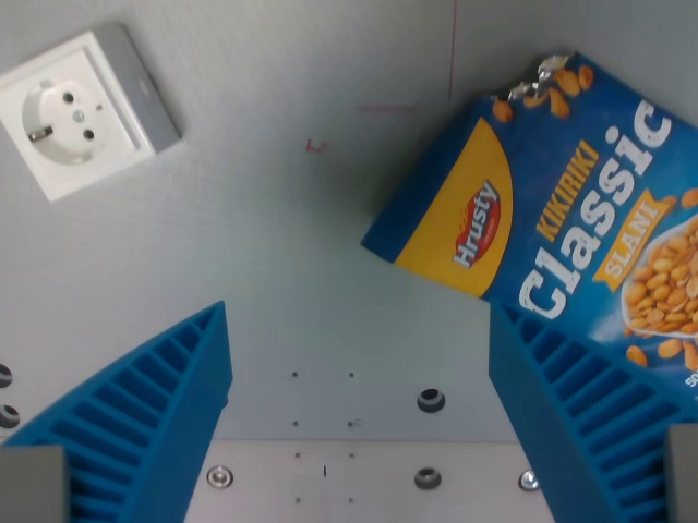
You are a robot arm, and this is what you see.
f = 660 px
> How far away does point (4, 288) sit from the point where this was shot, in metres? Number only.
0.394
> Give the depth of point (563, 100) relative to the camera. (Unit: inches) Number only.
12.8
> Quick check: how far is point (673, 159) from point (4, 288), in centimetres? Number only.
37.5
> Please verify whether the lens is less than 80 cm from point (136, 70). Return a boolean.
True
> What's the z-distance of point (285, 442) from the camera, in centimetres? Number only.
43.8
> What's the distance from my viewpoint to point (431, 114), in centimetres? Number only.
36.1
